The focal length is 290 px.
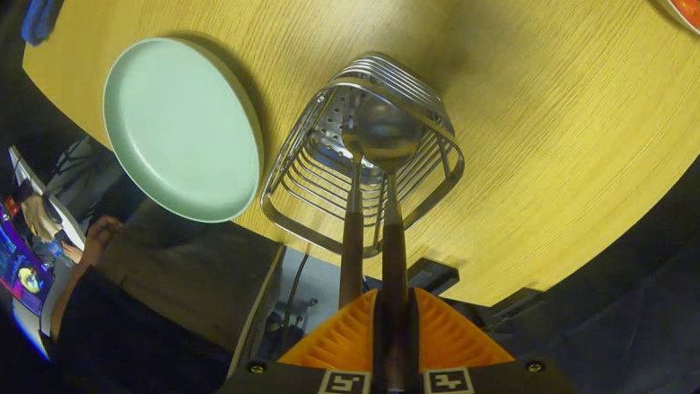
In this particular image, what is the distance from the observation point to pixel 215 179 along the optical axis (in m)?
0.28

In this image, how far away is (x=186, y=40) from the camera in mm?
172

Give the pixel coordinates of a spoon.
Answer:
(385,132)

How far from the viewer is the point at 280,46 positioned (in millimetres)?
186

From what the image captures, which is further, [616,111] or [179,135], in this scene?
[179,135]

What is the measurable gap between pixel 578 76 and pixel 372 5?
159mm

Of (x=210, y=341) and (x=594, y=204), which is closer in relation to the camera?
(x=594, y=204)

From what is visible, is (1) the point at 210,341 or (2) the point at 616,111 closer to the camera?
(2) the point at 616,111

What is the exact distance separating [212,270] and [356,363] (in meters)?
0.37

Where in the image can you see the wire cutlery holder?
[303, 179]

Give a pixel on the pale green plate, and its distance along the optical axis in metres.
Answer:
[180,129], 0.248 metres

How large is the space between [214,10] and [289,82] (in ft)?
0.33

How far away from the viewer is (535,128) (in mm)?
186

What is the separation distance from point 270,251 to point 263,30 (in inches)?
15.72

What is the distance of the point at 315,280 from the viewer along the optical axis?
1.37 meters

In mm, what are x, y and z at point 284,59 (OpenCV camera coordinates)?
(-52, -114, 193)

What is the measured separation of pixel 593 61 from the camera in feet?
0.45

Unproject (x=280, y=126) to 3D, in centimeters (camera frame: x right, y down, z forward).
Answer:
(-5.9, -6.5, 23.2)

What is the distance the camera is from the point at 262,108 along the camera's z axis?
224 millimetres

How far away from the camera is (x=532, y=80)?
0.16 meters
